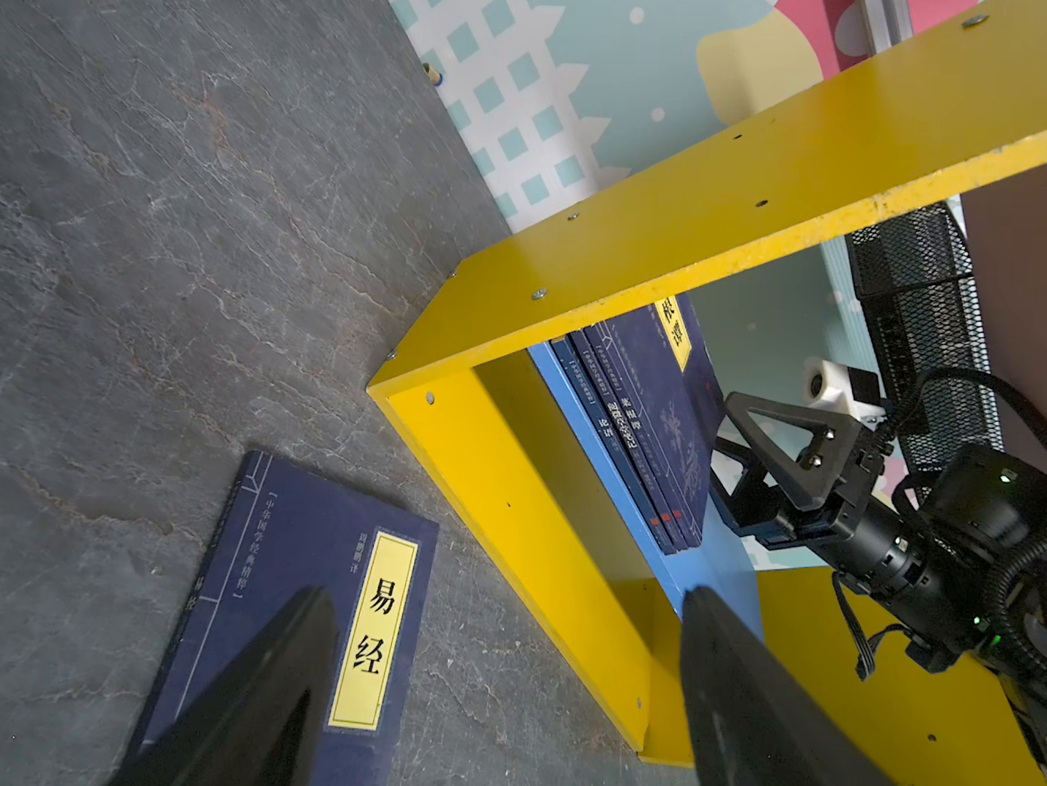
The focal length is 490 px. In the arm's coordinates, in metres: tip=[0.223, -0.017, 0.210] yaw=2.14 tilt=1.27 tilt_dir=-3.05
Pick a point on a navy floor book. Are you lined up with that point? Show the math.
Navy floor book: pixel (301, 534)
Where the gripper would land if lowered vertically: (66, 644)
Offset right in the image ~ 0.088 m
Offset up in the image ~ 0.050 m
Image right, in the arm's axes = (cos(yaw), sin(yaw)) = (cos(2.14), sin(2.14)) = (-0.539, 0.842)
Image up, in the arm's axes = (-sin(yaw), cos(yaw)) = (-0.842, -0.539)
Move = offset right * image right + offset up * image up = 0.088 * (-0.539, 0.842) + 0.050 * (-0.842, -0.539) = (-0.090, 0.047) m
Goal = tip + move = (0.223, -0.017) + (-0.090, 0.047) = (0.133, 0.030) m
Distance to move = sqrt((-0.090)**2 + 0.047**2) = 0.102 m
Lined up (within 0.02 m)? 0.102 >= 0.02, so no
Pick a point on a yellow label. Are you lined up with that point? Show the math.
Yellow label: pixel (370, 653)
Where the gripper would land if lowered vertically: (66, 644)
Offset right in the image ~ 0.145 m
Offset up in the image ~ -0.003 m
Image right, in the arm's axes = (cos(yaw), sin(yaw)) = (cos(2.14), sin(2.14)) = (-0.539, 0.842)
Image up, in the arm's axes = (-sin(yaw), cos(yaw)) = (-0.842, -0.539)
Move = offset right * image right + offset up * image up = 0.145 * (-0.539, 0.842) + (-0.003) * (-0.842, -0.539) = (-0.076, 0.124) m
Goal = tip + move = (0.223, -0.017) + (-0.076, 0.124) = (0.147, 0.107) m
Distance to move = sqrt((-0.076)**2 + 0.124**2) = 0.145 m
Lined up (within 0.02 m)? 0.145 >= 0.02, so no
